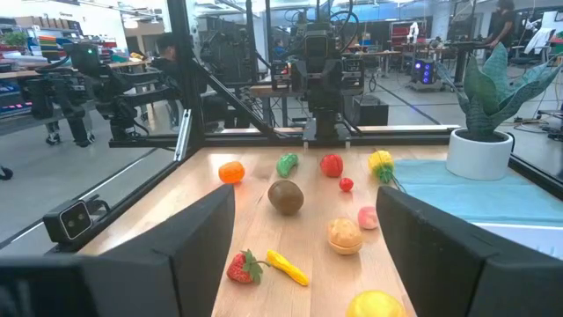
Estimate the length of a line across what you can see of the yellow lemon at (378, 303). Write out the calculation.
Physical size ≈ 4.1 cm
Endpoints: (350, 303), (399, 303)
Size in pixels = 399 - 350 = 49 px
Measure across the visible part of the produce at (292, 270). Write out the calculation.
Physical size ≈ 6.1 cm
Endpoints: (267, 254), (308, 281)
Size in pixels = √((308 - 267)² + (281 - 254)²) = 49 px
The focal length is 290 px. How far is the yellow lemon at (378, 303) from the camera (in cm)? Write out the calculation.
Depth = focal length · physical size / size in pixels = 290 · 4.1 / 49 = 24.3 cm
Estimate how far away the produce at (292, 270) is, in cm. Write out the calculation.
Depth = focal length · physical size / size in pixels = 290 · 6.1 / 49 = 36.1 cm
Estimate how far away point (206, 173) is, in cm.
63.5
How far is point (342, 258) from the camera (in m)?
0.356
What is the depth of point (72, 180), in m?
2.740
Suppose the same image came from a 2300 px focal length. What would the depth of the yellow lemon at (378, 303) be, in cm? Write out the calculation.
Depth = focal length · physical size / size in pixels = 2300 · 4.1 / 49 = 192.4 cm
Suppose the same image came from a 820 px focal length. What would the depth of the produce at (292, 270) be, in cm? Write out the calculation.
Depth = focal length · physical size / size in pixels = 820 · 6.1 / 49 = 102.1 cm
